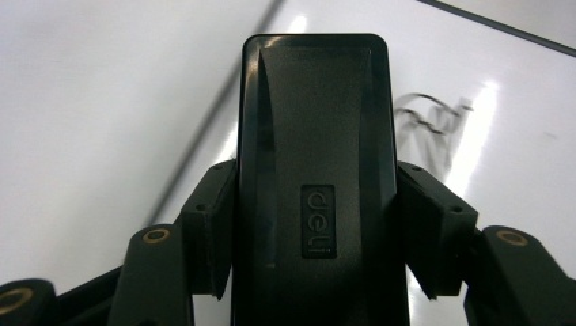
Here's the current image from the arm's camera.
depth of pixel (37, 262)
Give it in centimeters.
12.0
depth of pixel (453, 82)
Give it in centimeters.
12.4
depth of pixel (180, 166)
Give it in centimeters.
12.5
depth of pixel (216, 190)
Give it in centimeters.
7.3
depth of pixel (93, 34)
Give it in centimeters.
14.4
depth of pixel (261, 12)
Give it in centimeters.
14.1
